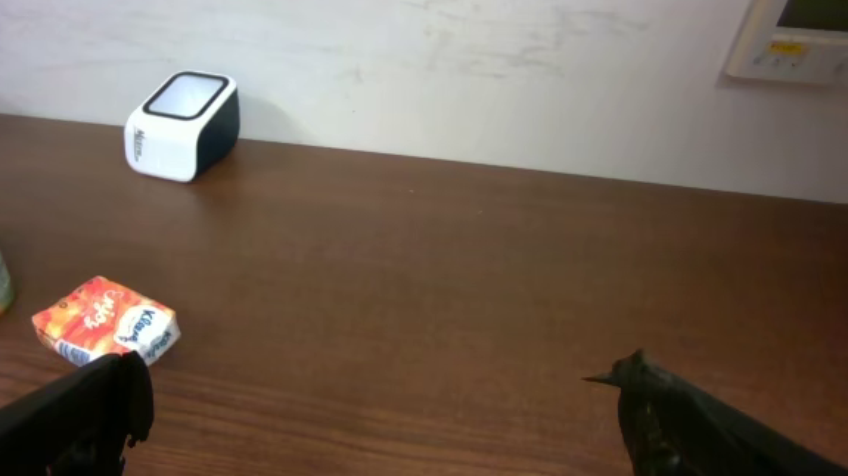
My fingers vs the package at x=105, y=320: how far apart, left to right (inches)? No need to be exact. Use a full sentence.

The horizontal offset in the image from the tool tip to the package at x=105, y=320 is 7 in to the left.

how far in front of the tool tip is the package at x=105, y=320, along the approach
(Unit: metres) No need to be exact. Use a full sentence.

The remaining forward travel before the fingers are even with the package at x=105, y=320 is 0.17 m.

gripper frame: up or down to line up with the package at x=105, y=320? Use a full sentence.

To aim directly at the package at x=105, y=320, the end effector must shift, in its own frame, down.

